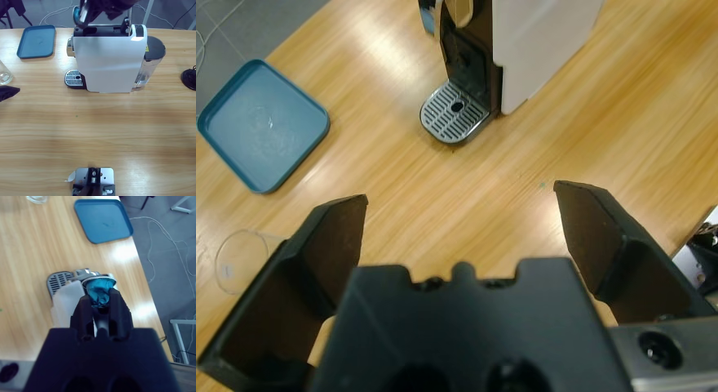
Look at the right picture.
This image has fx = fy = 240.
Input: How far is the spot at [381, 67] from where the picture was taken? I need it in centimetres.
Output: 40.0cm
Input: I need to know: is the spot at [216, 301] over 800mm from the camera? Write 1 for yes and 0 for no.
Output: 0
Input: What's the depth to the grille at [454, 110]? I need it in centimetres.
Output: 33.9cm
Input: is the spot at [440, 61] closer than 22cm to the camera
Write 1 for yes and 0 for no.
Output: 0
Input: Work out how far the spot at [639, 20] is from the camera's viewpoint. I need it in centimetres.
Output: 35.9cm
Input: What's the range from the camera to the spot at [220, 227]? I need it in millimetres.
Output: 374mm
